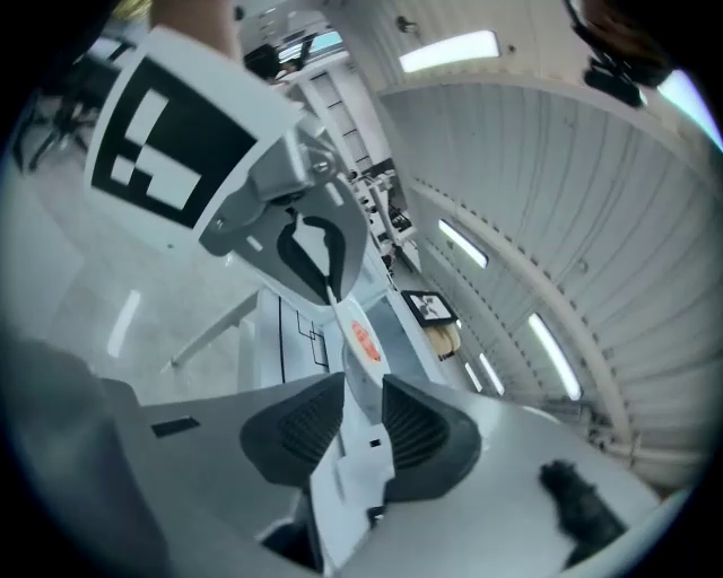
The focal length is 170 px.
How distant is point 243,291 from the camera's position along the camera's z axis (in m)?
0.421

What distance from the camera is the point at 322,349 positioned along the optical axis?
449mm

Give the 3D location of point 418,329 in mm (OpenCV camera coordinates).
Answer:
(117, 88, 355)

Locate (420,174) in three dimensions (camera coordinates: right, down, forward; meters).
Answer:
(1.059, -2.144, 2.775)

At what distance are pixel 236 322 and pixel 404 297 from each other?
1.708 feet

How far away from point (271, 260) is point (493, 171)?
2.481m

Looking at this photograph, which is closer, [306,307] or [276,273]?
[276,273]

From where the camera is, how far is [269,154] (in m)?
0.068

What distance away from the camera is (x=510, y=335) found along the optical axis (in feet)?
8.954

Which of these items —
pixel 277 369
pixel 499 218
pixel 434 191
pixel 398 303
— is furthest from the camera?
pixel 434 191

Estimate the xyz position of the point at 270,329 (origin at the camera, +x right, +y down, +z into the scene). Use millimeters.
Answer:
(-188, 82, 312)

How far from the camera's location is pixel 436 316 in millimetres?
418

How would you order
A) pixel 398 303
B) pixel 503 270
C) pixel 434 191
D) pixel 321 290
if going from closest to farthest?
1. pixel 321 290
2. pixel 398 303
3. pixel 503 270
4. pixel 434 191

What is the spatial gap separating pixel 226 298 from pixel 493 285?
3.502 meters

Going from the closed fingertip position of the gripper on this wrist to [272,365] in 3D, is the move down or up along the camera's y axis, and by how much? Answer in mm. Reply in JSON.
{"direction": "down", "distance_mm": 84}

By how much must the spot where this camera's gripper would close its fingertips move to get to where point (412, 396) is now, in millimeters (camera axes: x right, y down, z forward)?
(29, -4, -38)

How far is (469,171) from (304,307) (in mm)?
2628

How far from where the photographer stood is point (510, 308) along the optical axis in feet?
8.072

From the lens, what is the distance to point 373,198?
9.464 ft

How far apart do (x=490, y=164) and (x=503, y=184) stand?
27.7 cm

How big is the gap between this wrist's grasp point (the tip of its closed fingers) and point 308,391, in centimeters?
3.6

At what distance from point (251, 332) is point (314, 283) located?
453 mm

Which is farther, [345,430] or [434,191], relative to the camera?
[434,191]

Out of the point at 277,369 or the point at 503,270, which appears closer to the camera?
the point at 277,369

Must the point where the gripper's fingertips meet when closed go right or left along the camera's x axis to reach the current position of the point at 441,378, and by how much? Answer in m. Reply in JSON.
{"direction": "right", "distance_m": 0.147}

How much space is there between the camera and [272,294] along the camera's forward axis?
1.230 ft

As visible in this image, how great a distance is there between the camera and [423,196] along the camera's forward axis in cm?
296.4
